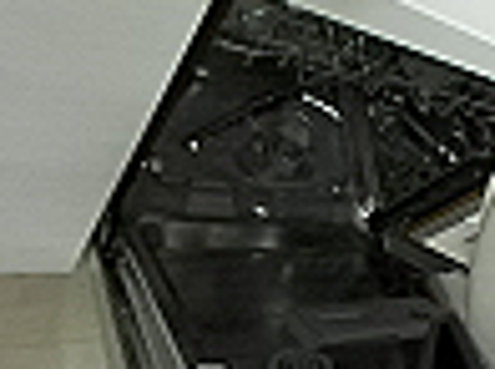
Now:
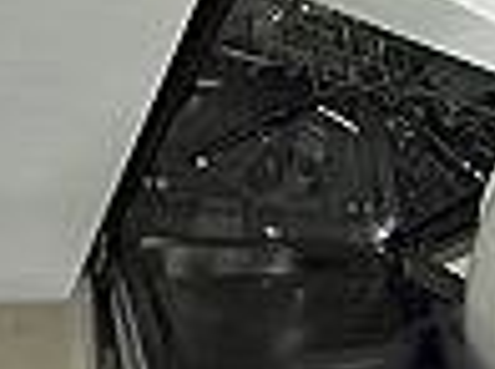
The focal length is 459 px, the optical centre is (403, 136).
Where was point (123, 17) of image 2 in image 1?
[148, 20]
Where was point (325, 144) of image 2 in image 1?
[310, 129]
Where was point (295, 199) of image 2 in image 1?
[281, 181]
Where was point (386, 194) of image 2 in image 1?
[366, 176]
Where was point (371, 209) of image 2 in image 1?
[352, 190]
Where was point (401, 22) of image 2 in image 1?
[379, 27]
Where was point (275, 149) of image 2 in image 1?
[262, 134]
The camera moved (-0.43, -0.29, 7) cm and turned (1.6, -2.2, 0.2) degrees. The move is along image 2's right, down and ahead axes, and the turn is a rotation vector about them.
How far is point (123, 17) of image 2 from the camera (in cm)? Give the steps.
In image 1: (148, 20)
Lens distortion: small
With the camera's turn undone = (148, 20) rotated by (-1.6, 2.2, -0.2) degrees = (172, 37)
Parallax in x = 172 - 123 = 49 px
Pixels from centre = 172 - 403 = -231 px
Depth = (focal length · move right - pixels from centre · move ahead) / parallax = (459 · (-0.43) - (-231) · 7) / 49 = (-197.37 - (-1617)) / 49 = 1419.63 / 49 = 29.0 cm
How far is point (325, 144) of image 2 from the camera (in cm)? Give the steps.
In image 1: (310, 129)
Lens distortion: small
With the camera's turn undone = (310, 129) rotated by (-1.6, 2.2, -0.2) degrees = (328, 142)
Parallax in x = 328 - 325 = 3 px, too small to triangulate
Depth by eye ≈ 114.1 cm
